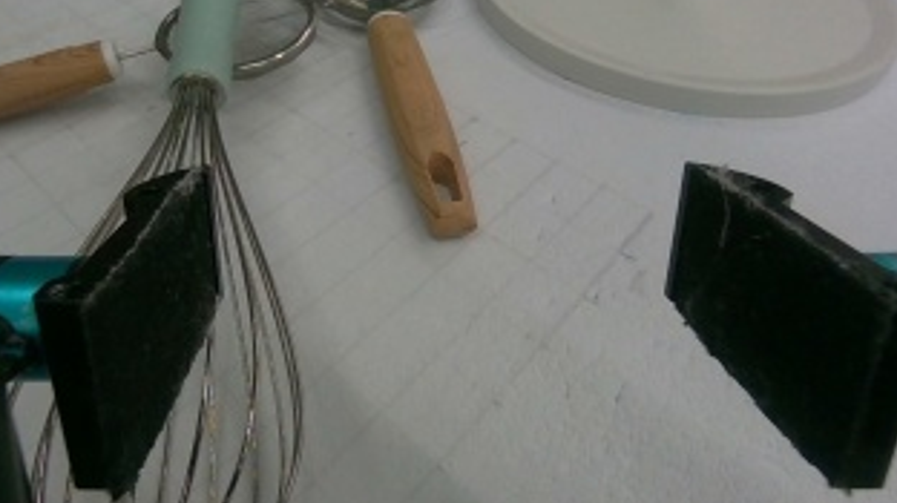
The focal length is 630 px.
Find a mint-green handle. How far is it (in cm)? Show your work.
Pixel: (199, 41)
Edges: (182, 10), (236, 16)
Size in the image = √((236 − 182)² + (16 − 10)²) = 54 px
True size ≈ 2.0 cm
Distance = focal length × true size ÷ size in the image = 630 × 2.0 ÷ 54 = 23.3 cm
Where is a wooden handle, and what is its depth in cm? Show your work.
Pixel: (426, 145)
Edges: (396, 132), (446, 117)
Size in the image = √((446 − 396)² + (132 − 117)²) = 52 px
True size ≈ 1.9 cm
Distance = focal length × true size ÷ size in the image = 630 × 1.9 ÷ 52 = 23.0 cm
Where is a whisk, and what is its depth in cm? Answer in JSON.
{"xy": [234, 429], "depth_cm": 16.0}
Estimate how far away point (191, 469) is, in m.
0.153
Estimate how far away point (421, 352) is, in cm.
17.6
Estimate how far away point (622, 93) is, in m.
0.261
